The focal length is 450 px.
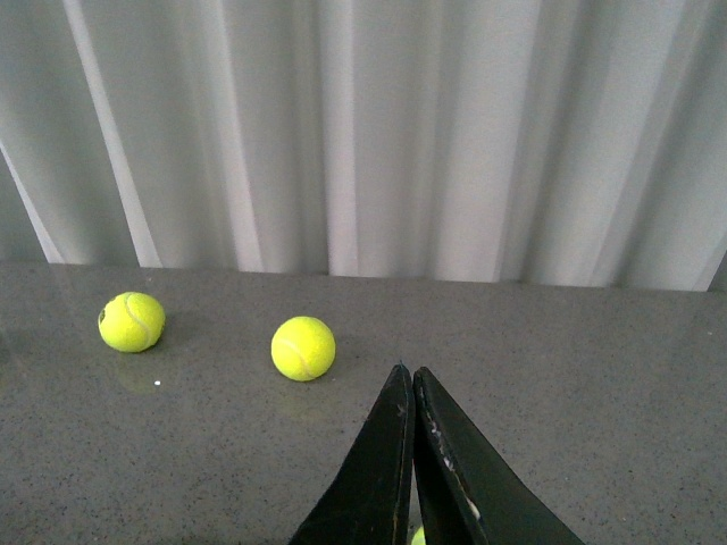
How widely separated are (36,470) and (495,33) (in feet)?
2.060

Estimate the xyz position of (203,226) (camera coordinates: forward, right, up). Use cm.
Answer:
(70.7, -25.1, 8.1)

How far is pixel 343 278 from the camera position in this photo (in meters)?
0.687

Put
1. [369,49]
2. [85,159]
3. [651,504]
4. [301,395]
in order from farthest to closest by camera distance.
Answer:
[85,159] > [369,49] > [301,395] > [651,504]

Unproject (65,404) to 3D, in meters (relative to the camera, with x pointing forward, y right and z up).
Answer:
(0.464, -0.309, -0.131)

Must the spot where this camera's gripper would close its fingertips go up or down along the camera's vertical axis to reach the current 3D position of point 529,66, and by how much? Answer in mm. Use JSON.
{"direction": "up", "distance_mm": 263}

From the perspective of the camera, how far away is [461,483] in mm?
66

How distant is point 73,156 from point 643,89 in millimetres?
753

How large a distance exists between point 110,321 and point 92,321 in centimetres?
11.3

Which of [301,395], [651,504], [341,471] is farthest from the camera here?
[301,395]

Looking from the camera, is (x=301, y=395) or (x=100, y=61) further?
(x=100, y=61)

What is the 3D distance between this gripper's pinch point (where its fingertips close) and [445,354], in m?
0.449

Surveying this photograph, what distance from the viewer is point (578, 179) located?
606 millimetres

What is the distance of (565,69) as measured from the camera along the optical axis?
0.555 metres

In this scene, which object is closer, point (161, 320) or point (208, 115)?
point (161, 320)

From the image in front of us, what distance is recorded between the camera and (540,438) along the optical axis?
0.431m

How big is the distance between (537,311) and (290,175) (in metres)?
0.391

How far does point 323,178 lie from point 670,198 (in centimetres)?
48.7

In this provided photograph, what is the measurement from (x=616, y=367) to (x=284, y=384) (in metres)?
0.379

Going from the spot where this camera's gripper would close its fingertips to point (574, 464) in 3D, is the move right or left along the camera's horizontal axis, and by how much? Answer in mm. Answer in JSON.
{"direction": "right", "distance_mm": 183}

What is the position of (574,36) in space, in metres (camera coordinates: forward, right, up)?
(0.534, 0.250, 0.288)

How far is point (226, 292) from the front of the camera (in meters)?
0.652

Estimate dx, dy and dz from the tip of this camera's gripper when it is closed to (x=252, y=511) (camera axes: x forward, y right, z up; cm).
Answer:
(26.4, -9.8, -16.7)

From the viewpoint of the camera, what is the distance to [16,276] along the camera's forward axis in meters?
0.688

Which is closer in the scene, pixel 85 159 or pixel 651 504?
pixel 651 504

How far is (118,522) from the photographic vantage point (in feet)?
1.170

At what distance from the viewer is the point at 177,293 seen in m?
0.648
